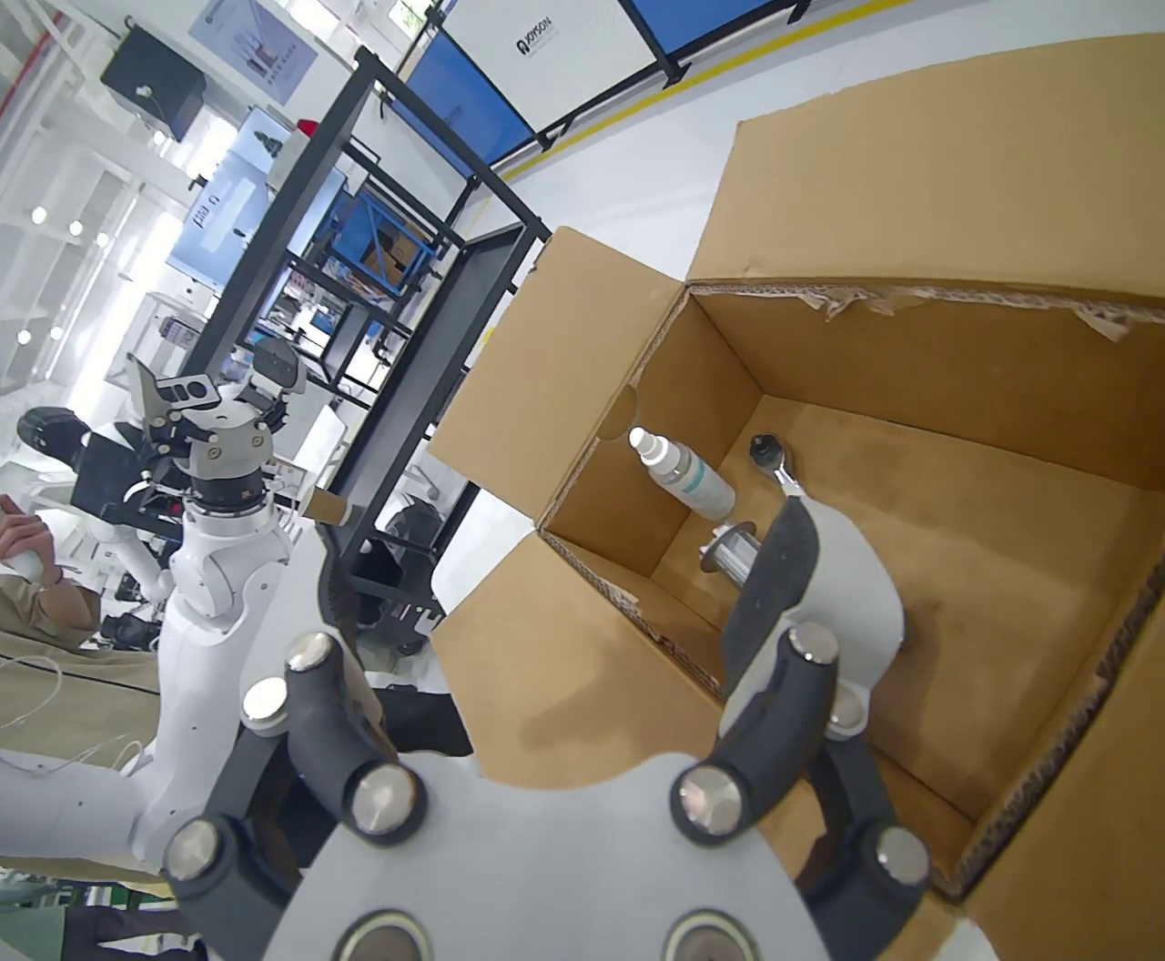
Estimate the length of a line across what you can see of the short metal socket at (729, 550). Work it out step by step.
Real size ≈ 4.5 cm
Edges: (720, 571), (744, 522)
Size in the image = √((744 - 720)² + (571 - 522)²) = 55 px
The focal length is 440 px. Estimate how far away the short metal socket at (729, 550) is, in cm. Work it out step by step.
Depth = focal length × real size / size in the image = 440 × 4.5 / 55 = 36.0 cm
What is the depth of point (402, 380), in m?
1.031
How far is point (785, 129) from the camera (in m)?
0.288
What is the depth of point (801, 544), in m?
0.083
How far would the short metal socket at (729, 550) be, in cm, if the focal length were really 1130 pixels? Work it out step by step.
Depth = focal length × real size / size in the image = 1130 × 4.5 / 55 = 92.5 cm
